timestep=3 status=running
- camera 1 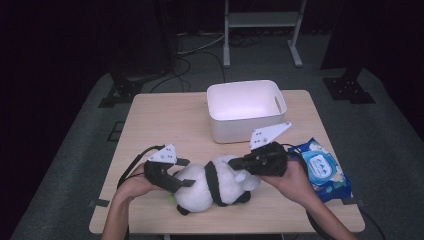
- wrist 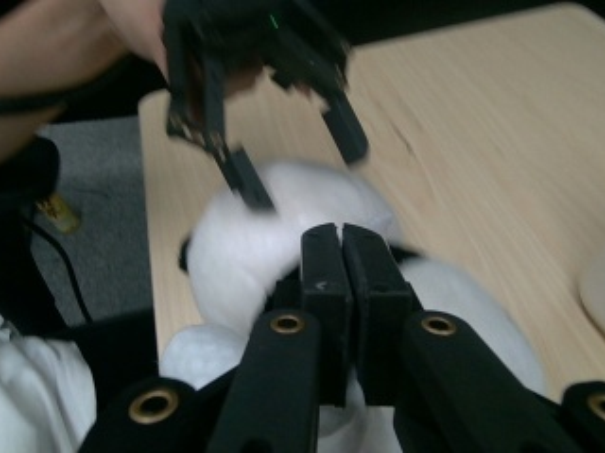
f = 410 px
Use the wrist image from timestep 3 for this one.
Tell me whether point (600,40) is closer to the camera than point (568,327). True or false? false
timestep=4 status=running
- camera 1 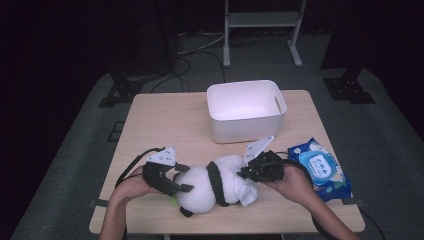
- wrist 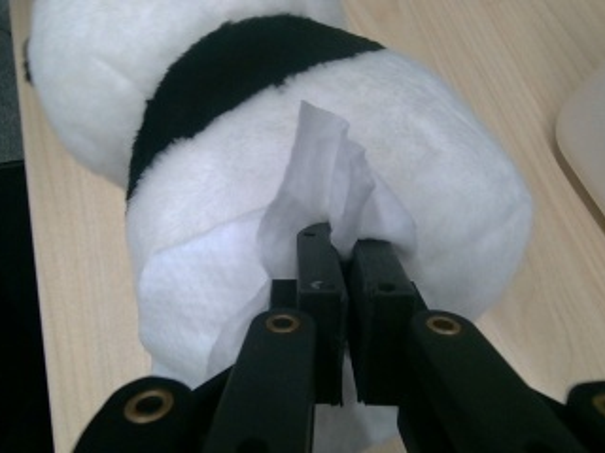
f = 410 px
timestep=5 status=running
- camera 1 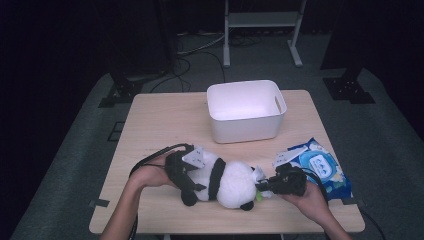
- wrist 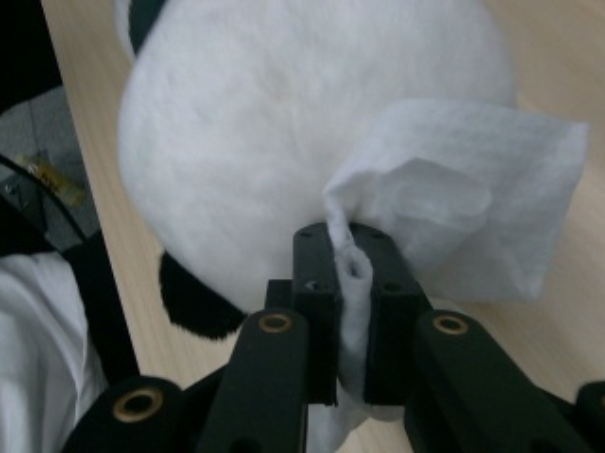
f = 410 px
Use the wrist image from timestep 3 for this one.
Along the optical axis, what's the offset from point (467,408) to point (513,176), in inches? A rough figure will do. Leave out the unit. 13
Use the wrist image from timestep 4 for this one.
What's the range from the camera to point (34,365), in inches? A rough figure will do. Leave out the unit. 12
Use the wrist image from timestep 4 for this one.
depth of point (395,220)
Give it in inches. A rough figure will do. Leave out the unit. 4
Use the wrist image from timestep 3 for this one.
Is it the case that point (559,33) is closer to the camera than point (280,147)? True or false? false
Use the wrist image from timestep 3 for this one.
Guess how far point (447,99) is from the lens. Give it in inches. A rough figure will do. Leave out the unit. 18
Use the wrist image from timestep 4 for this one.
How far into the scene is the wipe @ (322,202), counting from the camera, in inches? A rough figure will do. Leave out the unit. 4
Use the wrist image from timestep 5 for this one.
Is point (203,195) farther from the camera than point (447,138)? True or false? true
